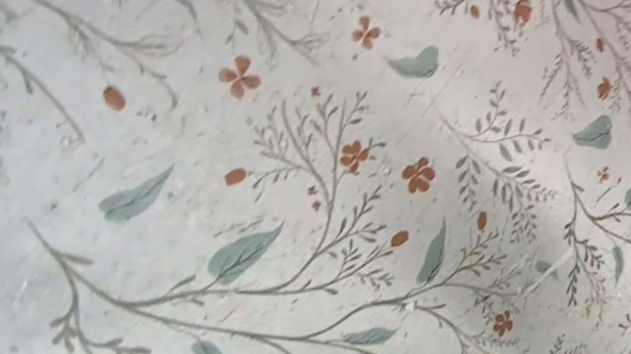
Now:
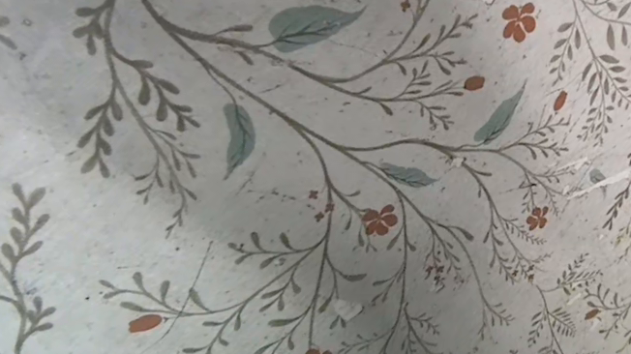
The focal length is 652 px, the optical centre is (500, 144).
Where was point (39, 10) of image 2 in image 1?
[20, 336]
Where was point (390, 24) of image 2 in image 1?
[309, 225]
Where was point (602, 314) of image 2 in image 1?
out of view
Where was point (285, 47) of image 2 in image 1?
[227, 280]
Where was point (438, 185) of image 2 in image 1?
[400, 333]
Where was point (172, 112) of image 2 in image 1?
out of view
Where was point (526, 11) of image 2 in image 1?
[422, 164]
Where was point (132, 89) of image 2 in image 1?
out of view
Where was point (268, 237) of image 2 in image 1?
out of view
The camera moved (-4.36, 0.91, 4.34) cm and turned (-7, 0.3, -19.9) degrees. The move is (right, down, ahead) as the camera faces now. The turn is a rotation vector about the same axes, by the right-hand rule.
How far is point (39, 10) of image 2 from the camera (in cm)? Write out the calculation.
Match in image 1: (20, 336)
Lens distortion: small, but non-square pixels can throw off triangulation
Estimated depth ≈ 17.4 cm
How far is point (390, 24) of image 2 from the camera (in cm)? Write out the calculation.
Match in image 1: (309, 225)
Lens distortion: small, but non-square pixels can throw off triangulation
Estimated depth ≈ 23.2 cm
